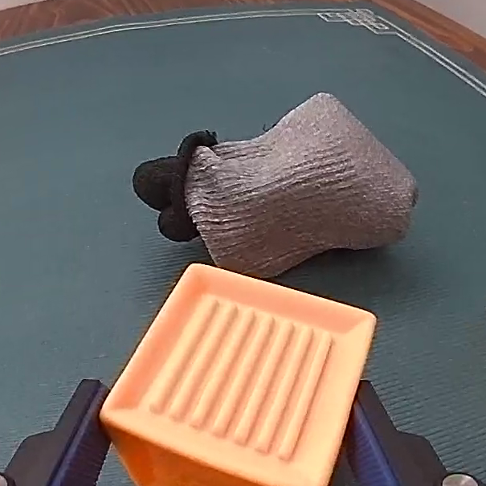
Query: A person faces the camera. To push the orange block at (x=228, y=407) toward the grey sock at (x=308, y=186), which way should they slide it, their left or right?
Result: left
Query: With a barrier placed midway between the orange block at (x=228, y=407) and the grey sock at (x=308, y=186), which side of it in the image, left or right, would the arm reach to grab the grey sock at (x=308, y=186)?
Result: right
